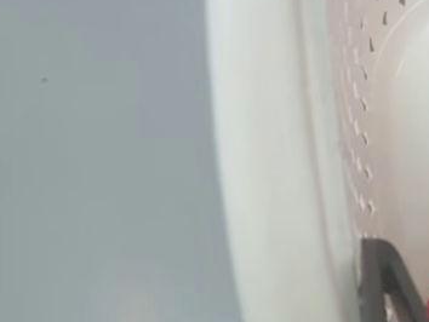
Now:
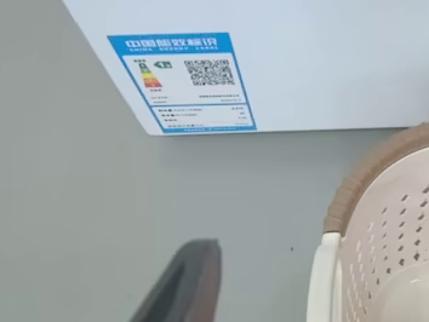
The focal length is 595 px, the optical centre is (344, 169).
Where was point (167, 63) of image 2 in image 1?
out of view
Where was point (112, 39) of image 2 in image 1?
out of view
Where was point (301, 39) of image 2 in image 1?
out of view
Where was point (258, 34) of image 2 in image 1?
out of view
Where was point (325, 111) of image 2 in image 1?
out of view
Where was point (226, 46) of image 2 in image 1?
out of view
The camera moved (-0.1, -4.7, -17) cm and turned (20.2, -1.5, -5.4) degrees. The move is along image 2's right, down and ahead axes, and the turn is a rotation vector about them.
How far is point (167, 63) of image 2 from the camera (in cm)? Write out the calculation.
In image 1: out of view, so can't triangulate
Estimated depth: about 37.6 cm
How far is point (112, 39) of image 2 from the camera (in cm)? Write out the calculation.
In image 1: out of view, so can't triangulate
Estimated depth: about 35.7 cm
